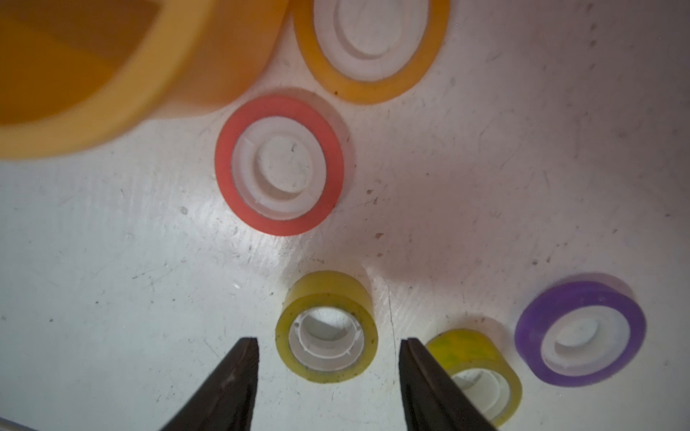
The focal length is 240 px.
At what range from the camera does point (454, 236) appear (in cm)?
11.5

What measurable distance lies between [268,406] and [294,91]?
0.17 meters

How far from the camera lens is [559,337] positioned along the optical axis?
0.13 m

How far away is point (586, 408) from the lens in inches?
5.64

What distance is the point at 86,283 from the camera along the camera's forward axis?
130 mm

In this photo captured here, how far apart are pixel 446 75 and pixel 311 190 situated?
6.9 centimetres

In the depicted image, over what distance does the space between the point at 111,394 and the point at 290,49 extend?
8.50 inches

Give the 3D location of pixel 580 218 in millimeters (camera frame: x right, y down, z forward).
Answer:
(112, 2, 110)

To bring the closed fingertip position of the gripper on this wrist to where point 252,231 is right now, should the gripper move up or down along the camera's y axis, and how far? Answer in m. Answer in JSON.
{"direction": "up", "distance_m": 0.043}

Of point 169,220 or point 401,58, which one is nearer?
point 401,58

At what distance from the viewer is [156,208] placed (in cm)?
11.6

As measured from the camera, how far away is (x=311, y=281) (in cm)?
11.6

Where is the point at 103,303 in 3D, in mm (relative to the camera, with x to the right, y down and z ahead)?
(-128, 46, 133)

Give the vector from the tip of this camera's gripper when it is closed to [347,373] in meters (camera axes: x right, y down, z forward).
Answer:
(0.005, 0.022, 0.023)

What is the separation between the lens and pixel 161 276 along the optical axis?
127mm

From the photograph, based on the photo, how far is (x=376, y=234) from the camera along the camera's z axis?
11.6 centimetres

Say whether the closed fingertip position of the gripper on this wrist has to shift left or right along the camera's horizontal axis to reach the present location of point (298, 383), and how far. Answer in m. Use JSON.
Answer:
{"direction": "left", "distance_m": 0.023}

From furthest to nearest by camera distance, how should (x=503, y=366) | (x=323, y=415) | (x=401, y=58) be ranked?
1. (x=323, y=415)
2. (x=503, y=366)
3. (x=401, y=58)

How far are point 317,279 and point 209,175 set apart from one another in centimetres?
6.7

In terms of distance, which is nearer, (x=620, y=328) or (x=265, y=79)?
(x=265, y=79)

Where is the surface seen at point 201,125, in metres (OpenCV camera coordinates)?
(-0.058, -0.036, 0.104)

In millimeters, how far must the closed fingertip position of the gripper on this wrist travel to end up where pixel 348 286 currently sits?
28

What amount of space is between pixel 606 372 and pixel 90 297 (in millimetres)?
277

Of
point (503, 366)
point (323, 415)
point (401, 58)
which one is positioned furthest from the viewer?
point (323, 415)

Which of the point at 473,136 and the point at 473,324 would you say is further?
the point at 473,324

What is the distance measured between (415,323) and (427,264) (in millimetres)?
33

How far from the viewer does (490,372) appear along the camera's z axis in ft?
0.39
